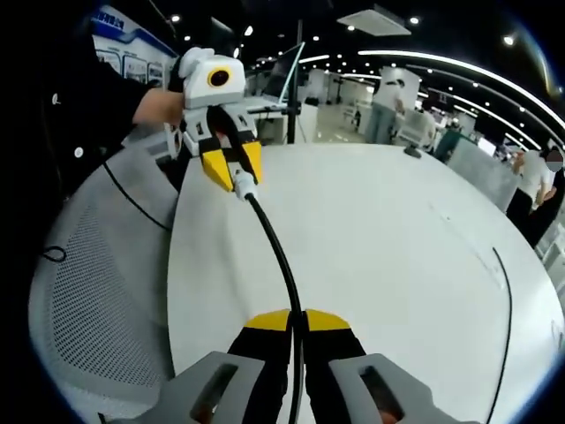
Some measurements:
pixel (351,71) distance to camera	408.1 cm
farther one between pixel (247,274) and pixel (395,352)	Pixel (247,274)
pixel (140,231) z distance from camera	22.3 cm
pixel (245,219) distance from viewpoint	31.7 cm
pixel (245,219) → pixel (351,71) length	614.4 cm
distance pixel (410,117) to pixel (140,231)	348.4 cm
